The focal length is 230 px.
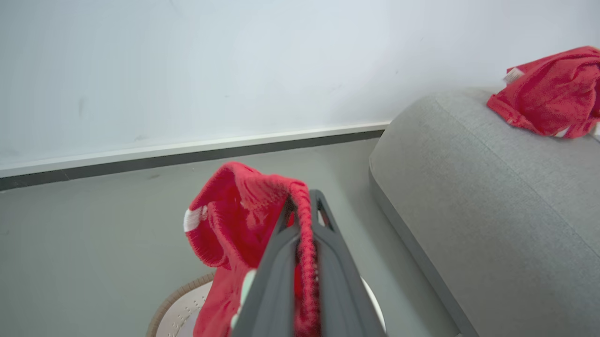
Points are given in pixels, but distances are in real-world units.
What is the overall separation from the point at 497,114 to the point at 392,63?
0.334m

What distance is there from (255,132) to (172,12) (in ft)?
1.070

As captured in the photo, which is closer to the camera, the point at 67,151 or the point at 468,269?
the point at 468,269

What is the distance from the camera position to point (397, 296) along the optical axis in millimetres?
514

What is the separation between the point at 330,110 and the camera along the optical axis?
0.694 m

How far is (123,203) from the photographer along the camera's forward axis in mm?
532

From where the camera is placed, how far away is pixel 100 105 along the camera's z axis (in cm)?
44.8

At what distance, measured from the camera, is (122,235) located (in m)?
0.487

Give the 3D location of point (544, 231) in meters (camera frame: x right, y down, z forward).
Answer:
(0.337, 0.074, 0.301)

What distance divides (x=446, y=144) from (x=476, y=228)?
152mm

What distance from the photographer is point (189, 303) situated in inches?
13.10

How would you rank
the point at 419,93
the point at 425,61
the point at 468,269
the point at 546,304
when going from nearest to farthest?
1. the point at 546,304
2. the point at 468,269
3. the point at 425,61
4. the point at 419,93

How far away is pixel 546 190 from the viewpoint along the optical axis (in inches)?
12.35

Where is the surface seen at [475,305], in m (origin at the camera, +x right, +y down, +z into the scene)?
(0.307, 0.224, 0.390)

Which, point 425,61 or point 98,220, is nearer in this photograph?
point 98,220

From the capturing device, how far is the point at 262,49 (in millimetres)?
486

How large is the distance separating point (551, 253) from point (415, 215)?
0.213m

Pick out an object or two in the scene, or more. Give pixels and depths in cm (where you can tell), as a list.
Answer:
- basket [173,299]: 30.3 cm
- red garment [225,210]
